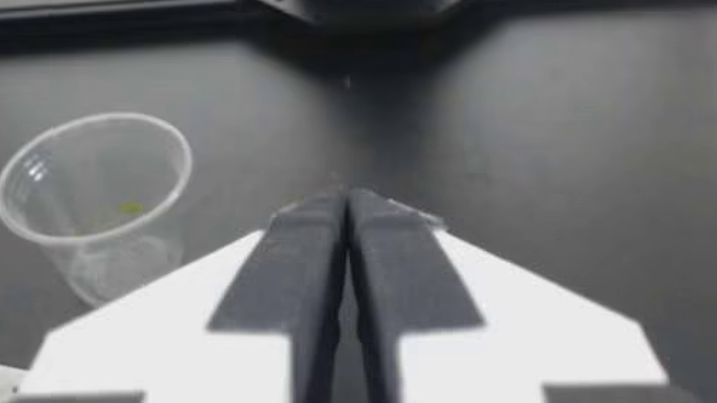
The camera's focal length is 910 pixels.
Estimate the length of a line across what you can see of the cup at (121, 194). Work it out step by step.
Actual size ≈ 8.5 cm
Edges: (28, 241), (191, 159)
Apparent size = sqrt((191 - 28)^2 + (241 - 159)^2) = 182 px
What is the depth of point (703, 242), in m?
0.472
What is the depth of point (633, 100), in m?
0.559
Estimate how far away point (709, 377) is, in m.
0.412
